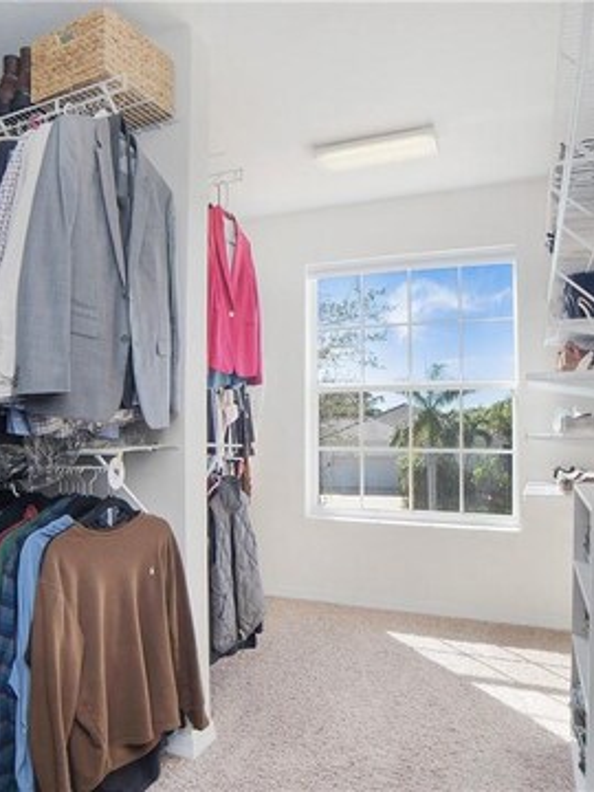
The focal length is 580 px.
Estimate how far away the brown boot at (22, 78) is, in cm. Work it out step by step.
Edges: (22, 46), (22, 108)
True span: about 21.6 cm
Span in pixels = 108 - 46 = 62 px
Distance from the camera = focal length * true span / span in pixels = 580 * 21.6 / 62 = 202.1 cm
